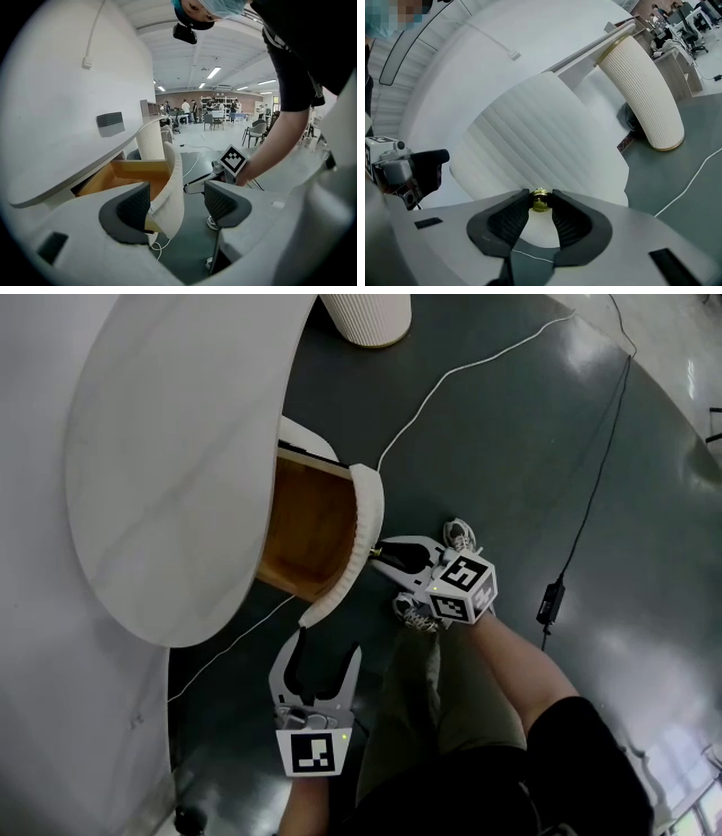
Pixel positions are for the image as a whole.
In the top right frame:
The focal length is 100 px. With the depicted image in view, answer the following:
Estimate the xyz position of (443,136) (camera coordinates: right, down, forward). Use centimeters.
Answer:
(-114.3, -6.4, 88.7)

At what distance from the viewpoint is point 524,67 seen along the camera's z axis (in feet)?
2.56

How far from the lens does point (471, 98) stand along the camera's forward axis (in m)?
0.83

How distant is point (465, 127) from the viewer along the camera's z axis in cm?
86.5

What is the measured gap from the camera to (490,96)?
0.82 meters

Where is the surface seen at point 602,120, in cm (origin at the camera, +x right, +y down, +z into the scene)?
(51.8, -19.2, 83.0)

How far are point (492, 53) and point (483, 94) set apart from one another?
0.45 meters

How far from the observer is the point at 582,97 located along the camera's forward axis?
2.649 ft

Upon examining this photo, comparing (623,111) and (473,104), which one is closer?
(623,111)

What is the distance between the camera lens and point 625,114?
70.0 cm

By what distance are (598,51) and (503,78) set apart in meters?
0.79

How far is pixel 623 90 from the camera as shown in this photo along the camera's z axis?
49.5 centimetres

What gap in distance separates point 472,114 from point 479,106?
108 millimetres

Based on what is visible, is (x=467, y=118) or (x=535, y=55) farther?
(x=467, y=118)

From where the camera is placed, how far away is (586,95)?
0.80 m

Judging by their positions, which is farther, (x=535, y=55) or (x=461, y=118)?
(x=461, y=118)
